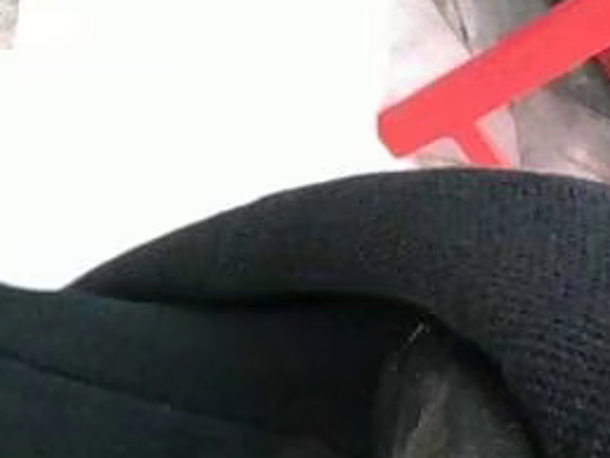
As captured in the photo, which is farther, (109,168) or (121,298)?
(109,168)

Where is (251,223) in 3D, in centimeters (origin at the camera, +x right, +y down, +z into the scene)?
(-0.5, -0.1, 10.8)

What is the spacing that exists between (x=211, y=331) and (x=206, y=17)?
3.175 ft

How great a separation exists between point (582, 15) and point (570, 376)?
909 mm

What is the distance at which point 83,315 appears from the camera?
0.13 meters

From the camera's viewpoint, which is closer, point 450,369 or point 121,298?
point 450,369

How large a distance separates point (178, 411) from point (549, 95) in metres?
1.22

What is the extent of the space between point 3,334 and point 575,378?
9.5cm

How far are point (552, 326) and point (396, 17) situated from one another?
45.46 inches

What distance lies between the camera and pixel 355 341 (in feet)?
0.33

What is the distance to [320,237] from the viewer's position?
0.313 feet

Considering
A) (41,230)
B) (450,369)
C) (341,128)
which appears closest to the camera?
(450,369)

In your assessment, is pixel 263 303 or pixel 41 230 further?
pixel 41 230

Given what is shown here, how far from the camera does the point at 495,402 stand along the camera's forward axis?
6.4 cm

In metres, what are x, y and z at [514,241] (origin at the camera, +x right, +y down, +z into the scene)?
(0.016, 0.001, 0.073)

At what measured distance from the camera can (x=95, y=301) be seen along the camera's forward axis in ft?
0.42

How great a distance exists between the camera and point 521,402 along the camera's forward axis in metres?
0.06

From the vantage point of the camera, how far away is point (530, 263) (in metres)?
0.07

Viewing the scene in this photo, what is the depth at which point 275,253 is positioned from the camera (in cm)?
10.2

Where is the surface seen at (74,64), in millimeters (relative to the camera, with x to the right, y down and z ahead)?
(-209, -152, 962)

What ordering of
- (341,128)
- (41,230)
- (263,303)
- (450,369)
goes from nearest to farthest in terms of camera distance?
1. (450,369)
2. (263,303)
3. (41,230)
4. (341,128)

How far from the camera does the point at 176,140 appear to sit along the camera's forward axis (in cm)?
98.9
